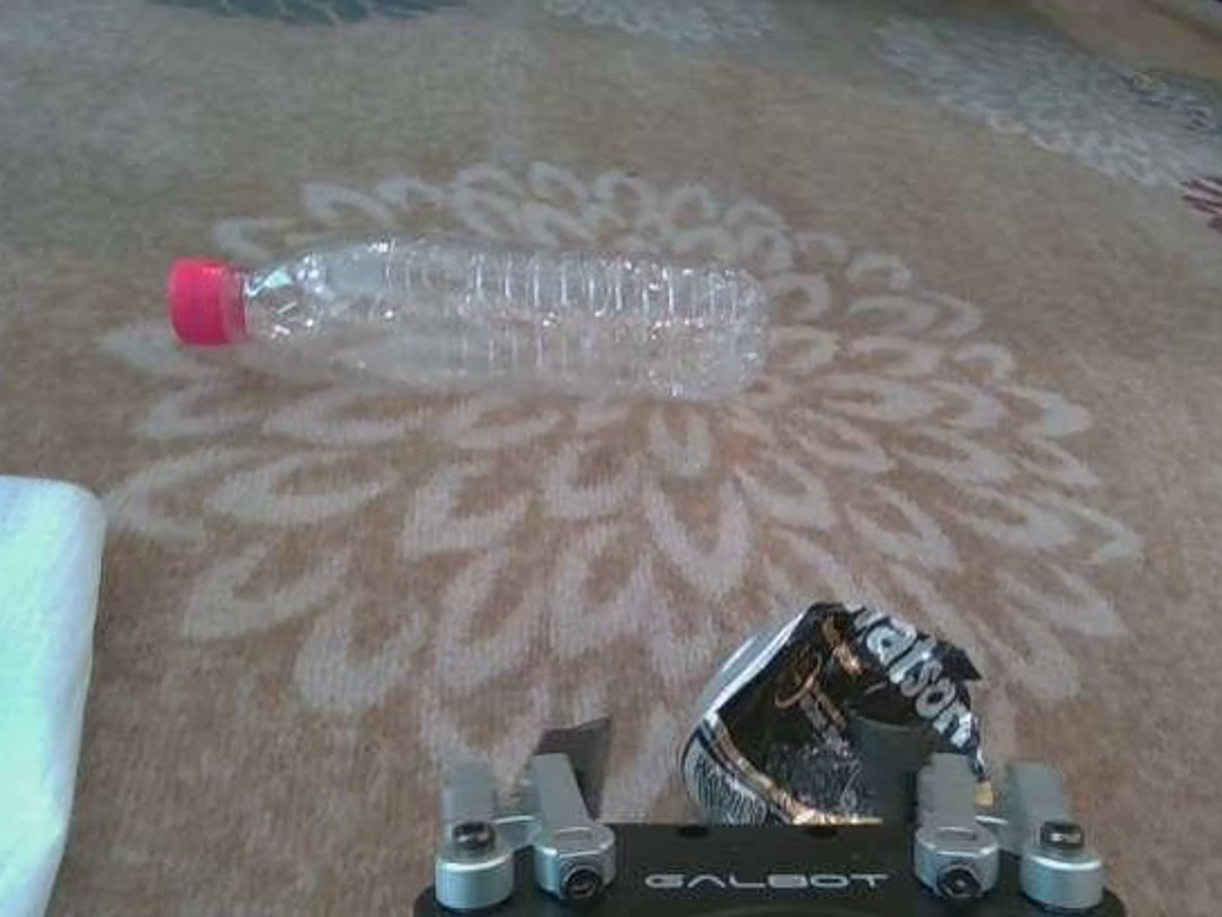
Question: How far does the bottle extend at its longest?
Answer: About 23.4 cm

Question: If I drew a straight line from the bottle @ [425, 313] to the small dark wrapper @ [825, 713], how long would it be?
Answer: About 22.9 cm

